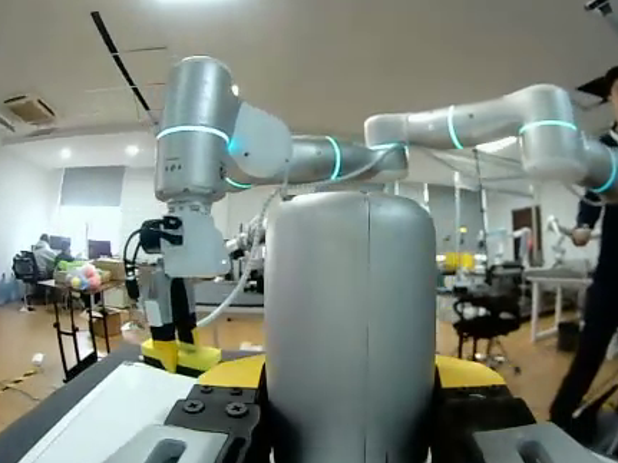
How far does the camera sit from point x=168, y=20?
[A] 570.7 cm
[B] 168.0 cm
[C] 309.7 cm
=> B
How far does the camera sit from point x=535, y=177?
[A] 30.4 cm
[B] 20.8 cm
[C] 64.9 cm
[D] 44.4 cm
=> D
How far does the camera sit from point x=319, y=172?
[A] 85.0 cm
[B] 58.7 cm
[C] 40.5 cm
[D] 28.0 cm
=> B
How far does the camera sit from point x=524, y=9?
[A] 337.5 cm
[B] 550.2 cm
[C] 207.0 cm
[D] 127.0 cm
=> D
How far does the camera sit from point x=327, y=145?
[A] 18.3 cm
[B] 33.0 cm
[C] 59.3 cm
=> C
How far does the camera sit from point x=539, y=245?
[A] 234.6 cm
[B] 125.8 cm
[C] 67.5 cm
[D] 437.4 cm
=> D
